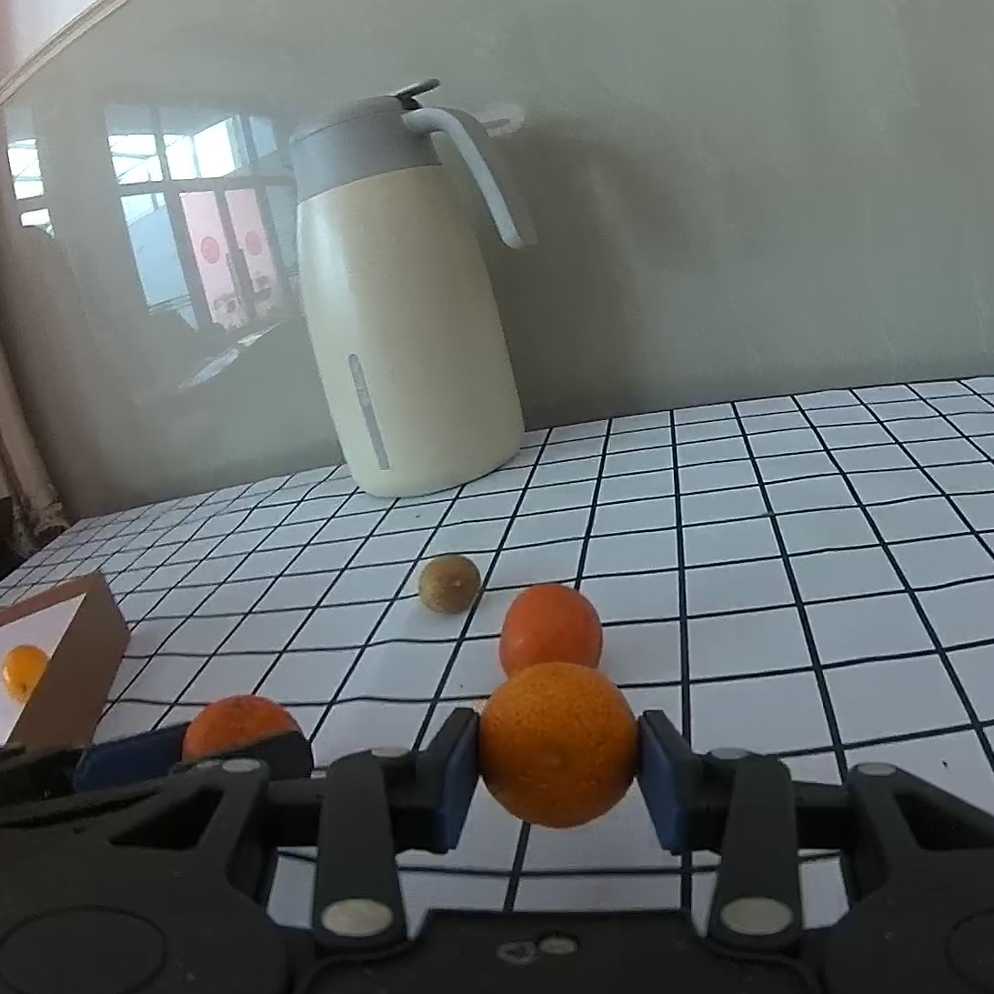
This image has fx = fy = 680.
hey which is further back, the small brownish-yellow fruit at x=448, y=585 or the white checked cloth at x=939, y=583 small brownish-yellow fruit
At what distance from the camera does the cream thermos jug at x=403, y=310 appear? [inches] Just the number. 15.4
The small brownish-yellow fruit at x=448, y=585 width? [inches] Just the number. 1.2
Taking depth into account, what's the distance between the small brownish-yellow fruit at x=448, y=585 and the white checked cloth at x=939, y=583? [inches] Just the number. 8.2
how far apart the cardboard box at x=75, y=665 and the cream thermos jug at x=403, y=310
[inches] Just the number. 11.0
